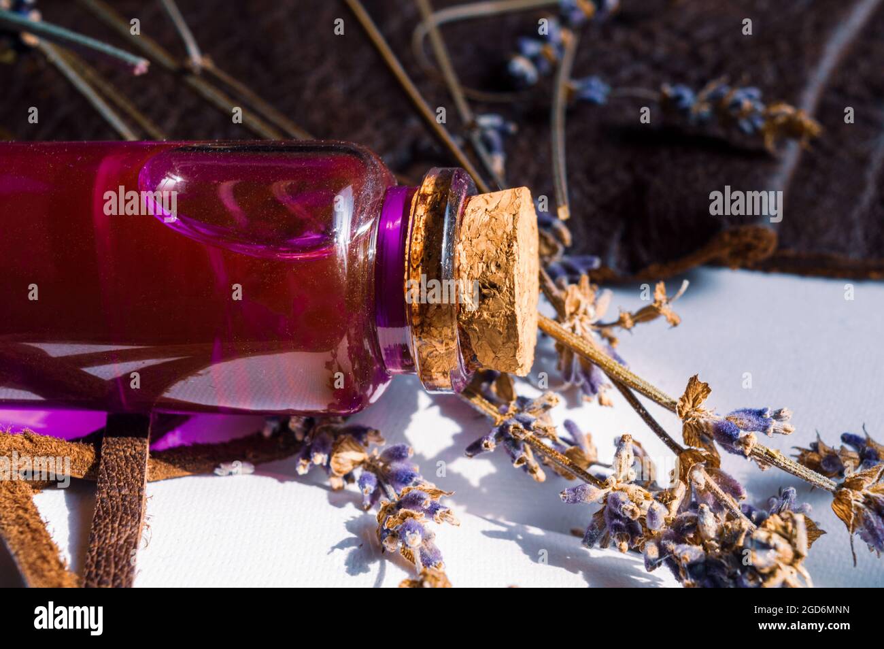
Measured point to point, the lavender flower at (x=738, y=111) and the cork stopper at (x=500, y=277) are 0.073 meters apart.
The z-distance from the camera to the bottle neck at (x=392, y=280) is 0.135 meters.
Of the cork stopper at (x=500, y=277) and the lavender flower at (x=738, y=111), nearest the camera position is the cork stopper.
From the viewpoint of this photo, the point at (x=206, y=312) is 0.132 meters away.
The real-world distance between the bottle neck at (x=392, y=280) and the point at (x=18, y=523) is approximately 0.049 meters.
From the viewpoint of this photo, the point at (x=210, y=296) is 0.131 meters away.
